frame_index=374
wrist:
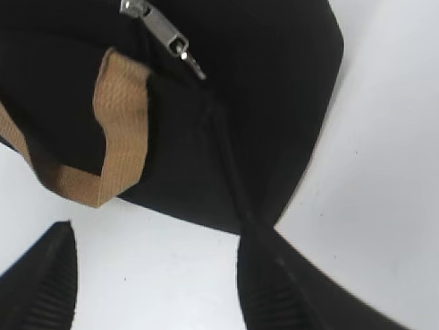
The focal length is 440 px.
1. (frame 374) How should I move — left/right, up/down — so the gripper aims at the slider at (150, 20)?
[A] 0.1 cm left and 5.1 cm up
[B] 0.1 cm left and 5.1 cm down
[A]
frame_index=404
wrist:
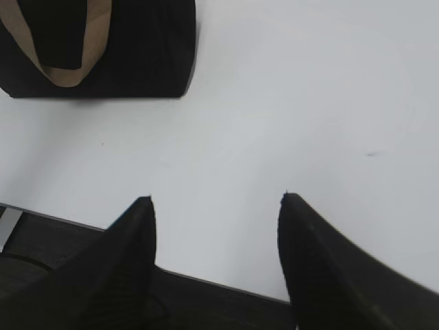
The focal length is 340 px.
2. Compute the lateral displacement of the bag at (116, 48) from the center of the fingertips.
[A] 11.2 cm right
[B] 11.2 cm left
[B]
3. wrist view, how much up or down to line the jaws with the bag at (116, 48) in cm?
2.0 cm up
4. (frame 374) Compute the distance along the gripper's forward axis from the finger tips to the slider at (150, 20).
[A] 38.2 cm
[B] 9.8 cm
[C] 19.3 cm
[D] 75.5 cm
[B]
